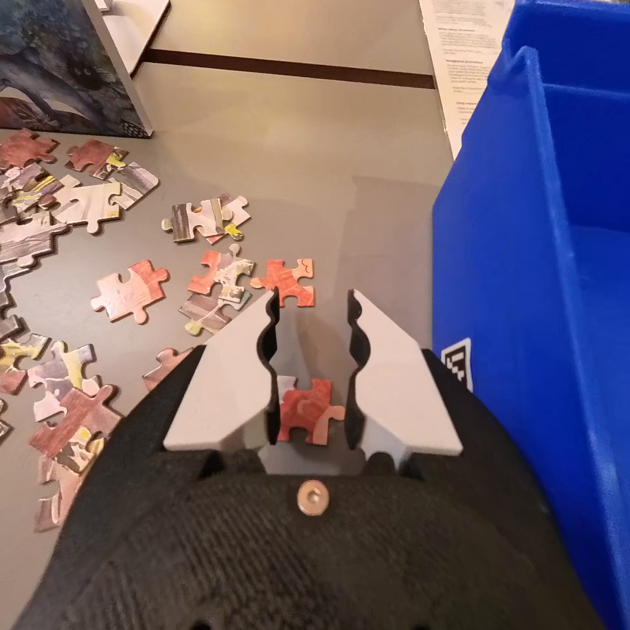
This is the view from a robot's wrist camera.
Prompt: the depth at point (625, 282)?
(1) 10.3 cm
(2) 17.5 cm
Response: 2

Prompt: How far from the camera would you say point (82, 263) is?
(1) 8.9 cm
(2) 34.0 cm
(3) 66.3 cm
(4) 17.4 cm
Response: 4

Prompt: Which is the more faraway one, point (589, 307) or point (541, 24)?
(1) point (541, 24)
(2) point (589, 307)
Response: 2

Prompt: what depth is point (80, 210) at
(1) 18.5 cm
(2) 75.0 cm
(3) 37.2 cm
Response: 1

